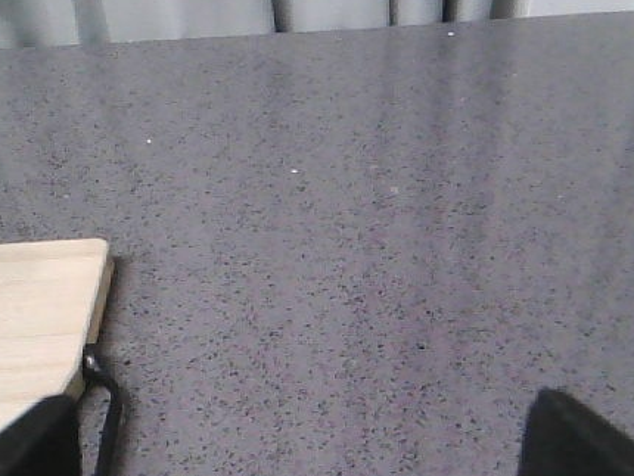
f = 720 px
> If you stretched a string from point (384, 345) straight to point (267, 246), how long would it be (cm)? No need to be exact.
11cm
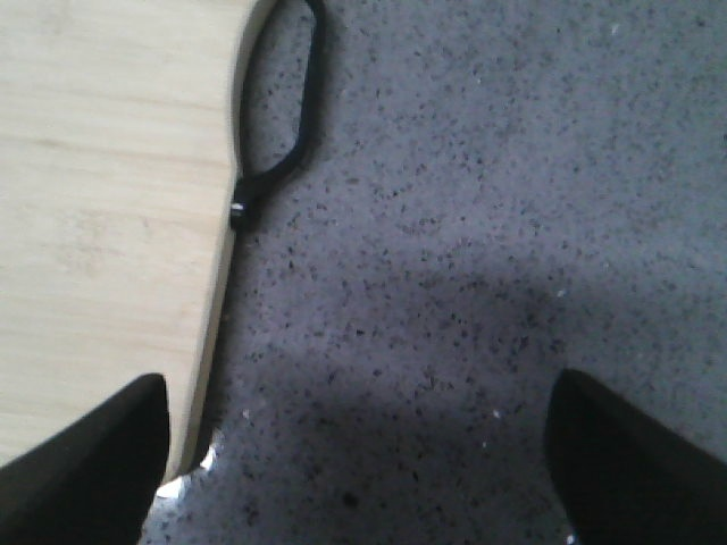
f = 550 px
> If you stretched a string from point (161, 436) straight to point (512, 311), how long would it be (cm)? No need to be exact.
12cm
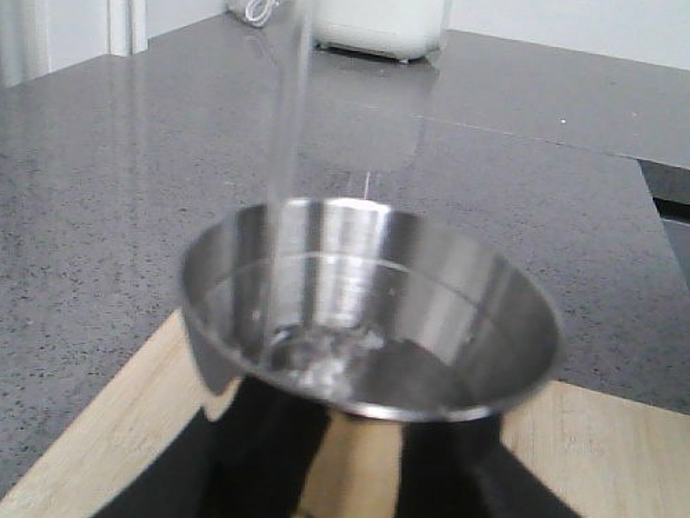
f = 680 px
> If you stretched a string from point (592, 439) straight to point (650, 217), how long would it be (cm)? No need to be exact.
35cm
